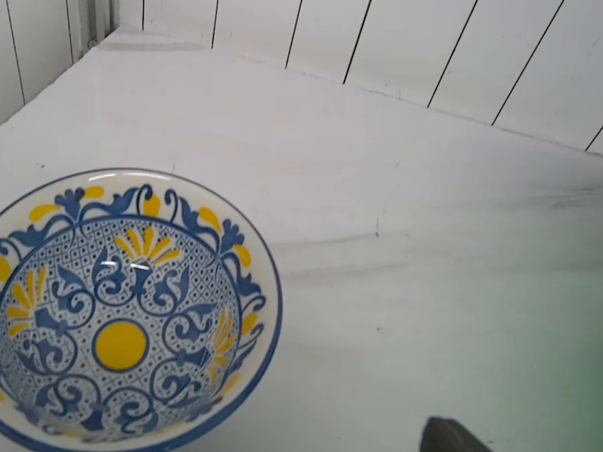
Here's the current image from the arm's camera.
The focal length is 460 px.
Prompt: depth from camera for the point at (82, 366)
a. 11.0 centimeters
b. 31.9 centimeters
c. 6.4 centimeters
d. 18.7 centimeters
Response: d. 18.7 centimeters

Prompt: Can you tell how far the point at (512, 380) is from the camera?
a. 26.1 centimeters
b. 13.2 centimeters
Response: a. 26.1 centimeters

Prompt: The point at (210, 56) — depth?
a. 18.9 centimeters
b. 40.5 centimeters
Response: b. 40.5 centimeters

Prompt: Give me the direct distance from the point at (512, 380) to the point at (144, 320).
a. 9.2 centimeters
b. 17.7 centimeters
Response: b. 17.7 centimeters

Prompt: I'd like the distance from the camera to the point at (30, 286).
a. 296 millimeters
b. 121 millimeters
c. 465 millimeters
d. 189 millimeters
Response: d. 189 millimeters

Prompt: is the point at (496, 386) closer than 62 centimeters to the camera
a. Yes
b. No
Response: a. Yes

